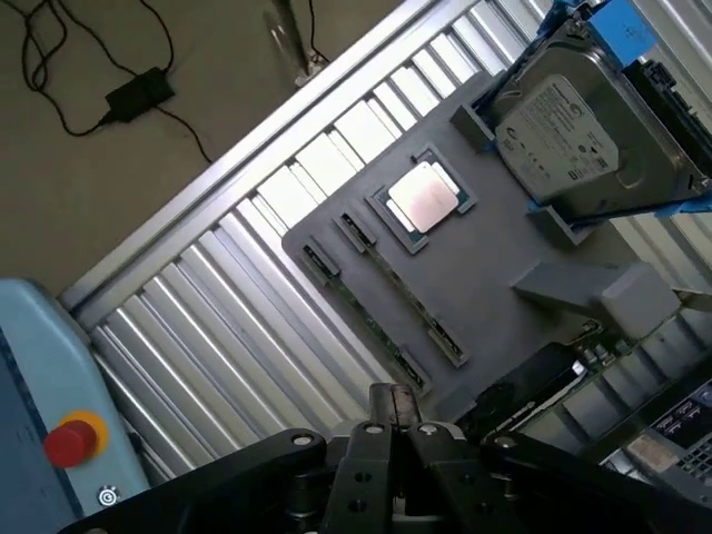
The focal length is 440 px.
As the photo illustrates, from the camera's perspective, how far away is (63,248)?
1197 millimetres

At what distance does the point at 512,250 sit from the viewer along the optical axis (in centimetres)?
33.8

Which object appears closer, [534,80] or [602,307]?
[602,307]

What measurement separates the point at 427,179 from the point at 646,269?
6.33 inches

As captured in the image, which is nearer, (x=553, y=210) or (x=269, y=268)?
(x=553, y=210)

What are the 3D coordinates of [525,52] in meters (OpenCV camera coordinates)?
(0.090, -0.115, 0.228)

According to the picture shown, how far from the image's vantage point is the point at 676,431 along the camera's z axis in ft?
1.02

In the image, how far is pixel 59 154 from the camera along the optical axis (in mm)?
1186

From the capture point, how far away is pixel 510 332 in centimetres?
34.1

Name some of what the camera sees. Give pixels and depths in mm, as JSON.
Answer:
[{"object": "red button", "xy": [70, 439], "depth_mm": 292}, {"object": "grey holder tray", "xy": [490, 261], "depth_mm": 338}, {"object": "square processor", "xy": [423, 199], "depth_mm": 323}, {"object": "silver hard drive", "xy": [567, 124], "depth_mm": 234}, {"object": "ram", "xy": [392, 292], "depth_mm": 340}, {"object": "ribbed metal table", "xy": [235, 323], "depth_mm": 351}]

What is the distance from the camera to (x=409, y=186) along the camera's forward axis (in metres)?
0.32

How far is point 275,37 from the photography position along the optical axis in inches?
45.59

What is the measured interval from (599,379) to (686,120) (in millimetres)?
229

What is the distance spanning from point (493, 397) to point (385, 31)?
0.28m

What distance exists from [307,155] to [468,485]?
29.9 centimetres

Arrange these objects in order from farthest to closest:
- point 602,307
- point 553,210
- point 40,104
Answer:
1. point 40,104
2. point 553,210
3. point 602,307

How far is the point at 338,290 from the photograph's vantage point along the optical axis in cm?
33.6

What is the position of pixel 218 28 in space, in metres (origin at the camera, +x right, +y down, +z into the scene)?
(-0.366, -0.653, 1.162)
